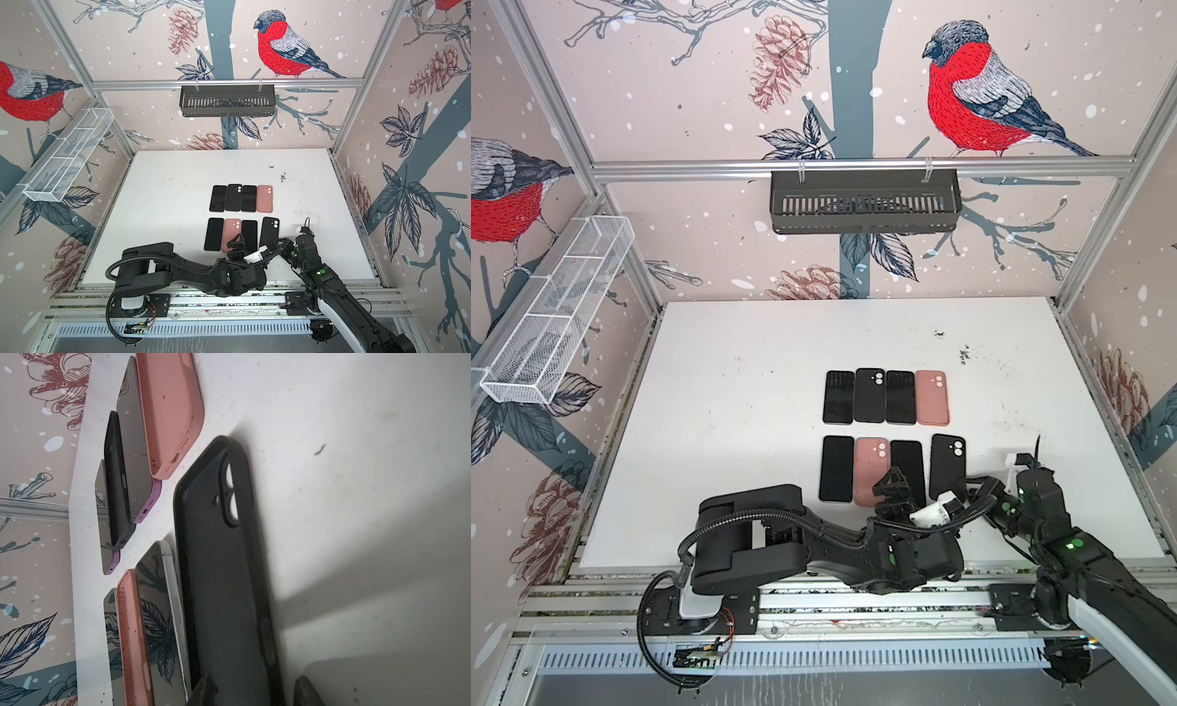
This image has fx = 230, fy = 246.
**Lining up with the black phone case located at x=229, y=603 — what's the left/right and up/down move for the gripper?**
Left by 12 millimeters, up by 9 millimeters.

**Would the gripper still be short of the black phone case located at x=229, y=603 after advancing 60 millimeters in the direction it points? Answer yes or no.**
No.

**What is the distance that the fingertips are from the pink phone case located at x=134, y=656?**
211 millimeters.

